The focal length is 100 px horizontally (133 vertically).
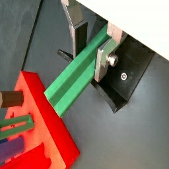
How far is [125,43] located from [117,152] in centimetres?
15.2

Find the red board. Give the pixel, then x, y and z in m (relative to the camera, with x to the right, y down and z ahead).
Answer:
(41, 119), at (-0.096, 0.059, 0.240)

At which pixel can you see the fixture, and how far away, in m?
[125,89], 0.181 m

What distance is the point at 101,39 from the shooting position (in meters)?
0.17

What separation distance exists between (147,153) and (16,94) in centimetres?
30.4

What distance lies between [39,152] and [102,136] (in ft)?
0.45

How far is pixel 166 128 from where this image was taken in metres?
0.16

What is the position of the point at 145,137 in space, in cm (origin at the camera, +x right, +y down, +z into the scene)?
(10.4, 6.6, 17.1)

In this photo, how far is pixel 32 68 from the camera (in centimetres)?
34.6

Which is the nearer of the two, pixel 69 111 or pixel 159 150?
pixel 159 150

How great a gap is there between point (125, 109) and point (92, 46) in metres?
0.10

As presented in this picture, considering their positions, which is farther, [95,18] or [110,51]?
[95,18]

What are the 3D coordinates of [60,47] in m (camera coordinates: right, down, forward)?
(-0.060, -0.076, 0.278)

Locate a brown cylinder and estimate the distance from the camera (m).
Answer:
(10, 99), 0.255 m

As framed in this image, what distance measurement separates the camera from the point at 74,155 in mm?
226

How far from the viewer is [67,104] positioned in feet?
0.45

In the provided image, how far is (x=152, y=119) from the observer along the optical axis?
166 mm

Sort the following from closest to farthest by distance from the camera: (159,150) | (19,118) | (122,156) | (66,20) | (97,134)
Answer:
(159,150) < (122,156) < (97,134) < (19,118) < (66,20)

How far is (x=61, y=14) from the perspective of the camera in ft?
0.91

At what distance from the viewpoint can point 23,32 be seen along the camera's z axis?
334mm
